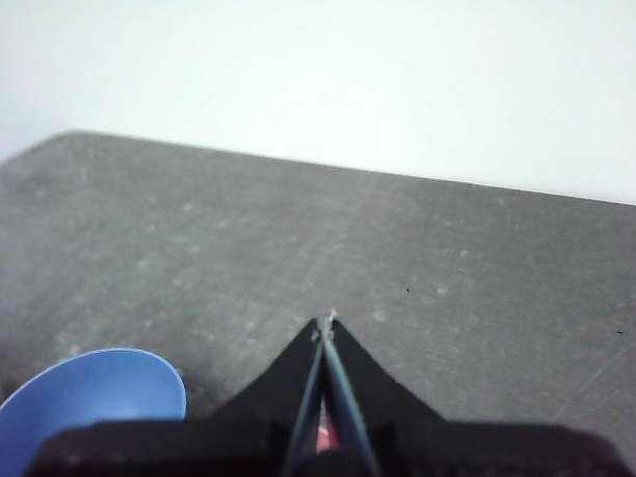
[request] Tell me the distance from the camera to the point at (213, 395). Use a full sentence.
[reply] The range from the camera to the point at (213, 395) is 450 millimeters.
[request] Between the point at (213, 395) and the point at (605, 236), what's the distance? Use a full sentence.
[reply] Measured in 3D, the distance from the point at (213, 395) to the point at (605, 236) is 547 millimeters.
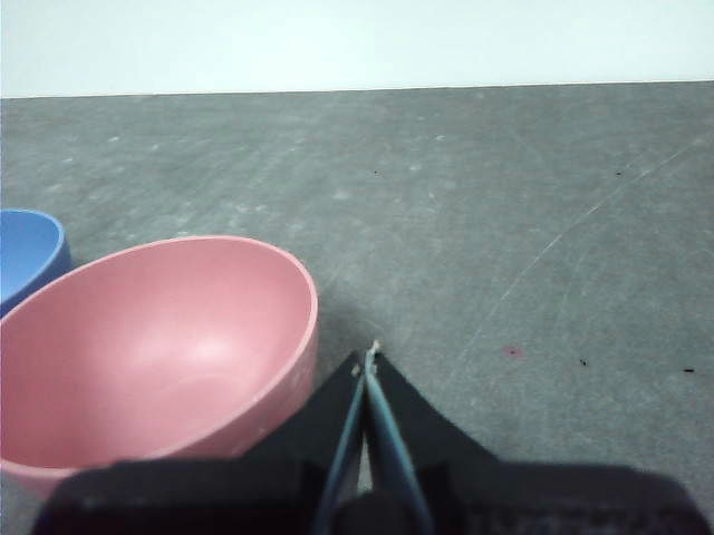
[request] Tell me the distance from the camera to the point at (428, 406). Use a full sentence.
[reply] The range from the camera to the point at (428, 406) is 99 millimeters.
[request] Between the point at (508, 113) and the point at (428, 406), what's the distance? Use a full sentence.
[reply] Measured in 3D, the distance from the point at (508, 113) to the point at (428, 406) is 586 millimeters.
